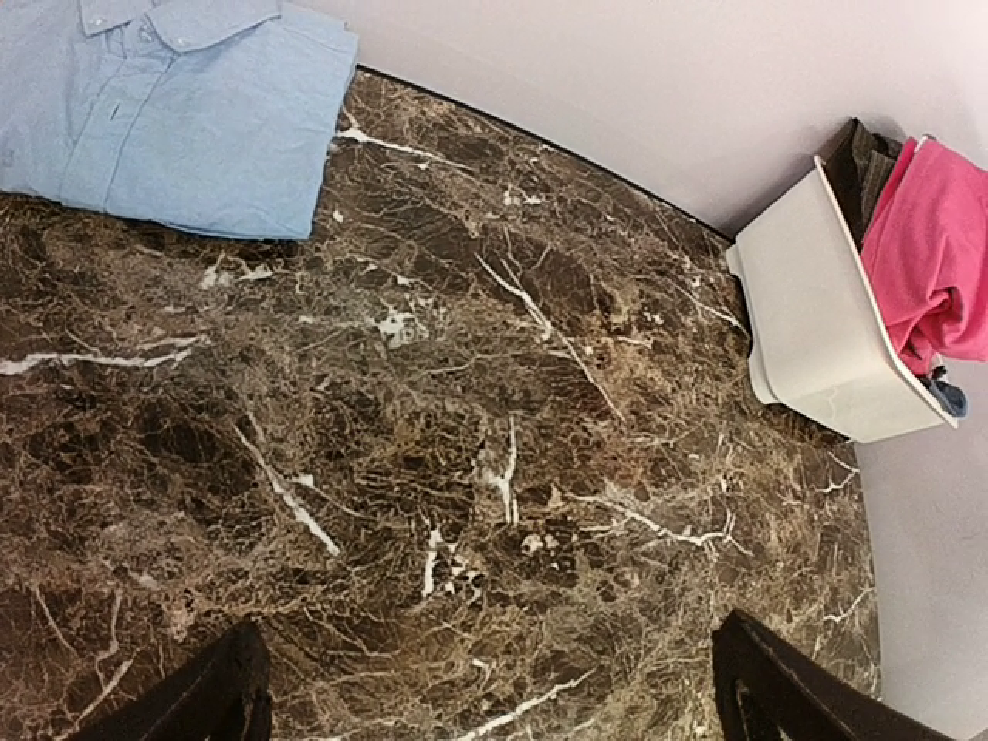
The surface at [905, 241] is 9 in above the tabletop.
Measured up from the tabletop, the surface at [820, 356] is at 4 in.
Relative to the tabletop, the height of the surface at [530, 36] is 3 in.
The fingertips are 7 in off the tabletop.
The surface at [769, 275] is 2 in above the tabletop.
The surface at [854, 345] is 5 in above the tabletop.
